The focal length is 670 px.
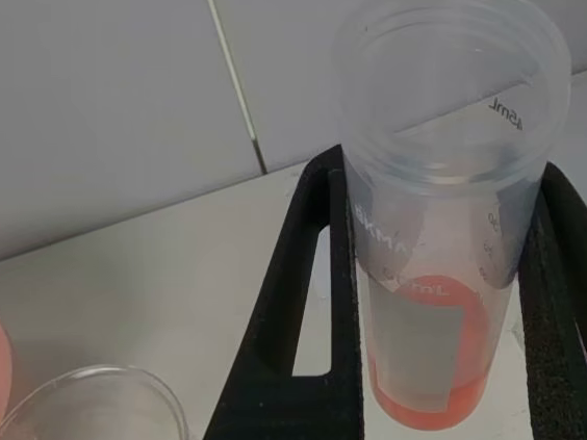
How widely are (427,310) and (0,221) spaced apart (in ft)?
1.288

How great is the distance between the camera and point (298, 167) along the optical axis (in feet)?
1.567

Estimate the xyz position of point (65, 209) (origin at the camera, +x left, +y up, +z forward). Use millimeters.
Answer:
(146, 7, 457)

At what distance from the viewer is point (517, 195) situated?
0.095m

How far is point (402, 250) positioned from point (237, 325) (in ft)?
1.024

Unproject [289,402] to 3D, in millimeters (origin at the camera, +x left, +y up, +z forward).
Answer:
(0, -21, 78)

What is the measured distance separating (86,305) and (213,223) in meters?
0.093

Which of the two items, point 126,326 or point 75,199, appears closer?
point 126,326

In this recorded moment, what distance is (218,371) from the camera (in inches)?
15.47

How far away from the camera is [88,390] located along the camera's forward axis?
0.947ft

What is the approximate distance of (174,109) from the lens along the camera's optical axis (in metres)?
0.423

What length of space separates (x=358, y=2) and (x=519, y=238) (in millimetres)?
321

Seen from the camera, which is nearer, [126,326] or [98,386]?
[98,386]

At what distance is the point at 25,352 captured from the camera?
0.427 meters

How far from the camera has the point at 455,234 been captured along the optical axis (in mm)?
99

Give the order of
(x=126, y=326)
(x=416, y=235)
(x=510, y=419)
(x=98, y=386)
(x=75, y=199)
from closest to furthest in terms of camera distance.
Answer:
(x=416, y=235)
(x=98, y=386)
(x=510, y=419)
(x=126, y=326)
(x=75, y=199)

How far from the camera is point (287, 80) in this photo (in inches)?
16.89

